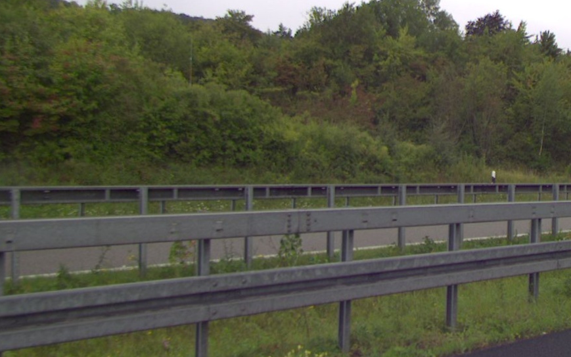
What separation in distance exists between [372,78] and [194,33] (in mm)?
16095

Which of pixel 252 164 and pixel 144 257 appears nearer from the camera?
pixel 144 257

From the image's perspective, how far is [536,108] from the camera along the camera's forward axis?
5290 cm

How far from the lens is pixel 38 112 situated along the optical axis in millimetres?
21128

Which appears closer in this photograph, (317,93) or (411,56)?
(317,93)

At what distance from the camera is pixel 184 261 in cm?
912

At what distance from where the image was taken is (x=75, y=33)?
2126cm

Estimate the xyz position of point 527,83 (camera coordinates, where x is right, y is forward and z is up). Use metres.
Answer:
(22.36, 57.49, 8.48)

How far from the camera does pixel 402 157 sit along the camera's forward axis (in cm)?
2707

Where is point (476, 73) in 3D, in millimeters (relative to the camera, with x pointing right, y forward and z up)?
(15727, 52023, 8404)

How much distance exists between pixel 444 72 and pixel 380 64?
8.90 m

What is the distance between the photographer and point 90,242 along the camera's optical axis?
14.9ft

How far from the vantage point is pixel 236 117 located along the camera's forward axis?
23.9 m

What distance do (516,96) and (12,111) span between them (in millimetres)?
48543

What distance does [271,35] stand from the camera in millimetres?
60710

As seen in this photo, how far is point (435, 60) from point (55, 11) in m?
41.4

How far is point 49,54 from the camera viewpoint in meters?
21.5

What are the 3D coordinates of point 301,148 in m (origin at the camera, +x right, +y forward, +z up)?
(0.67, 24.78, 1.07)

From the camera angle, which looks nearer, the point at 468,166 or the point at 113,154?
the point at 113,154

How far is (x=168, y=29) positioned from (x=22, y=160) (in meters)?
37.1

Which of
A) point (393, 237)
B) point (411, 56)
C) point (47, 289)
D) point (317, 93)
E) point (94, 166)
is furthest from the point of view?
point (411, 56)

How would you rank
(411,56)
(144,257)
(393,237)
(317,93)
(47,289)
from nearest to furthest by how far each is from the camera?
(47,289) → (144,257) → (393,237) → (317,93) → (411,56)

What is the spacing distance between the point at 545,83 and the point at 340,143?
34.1 m
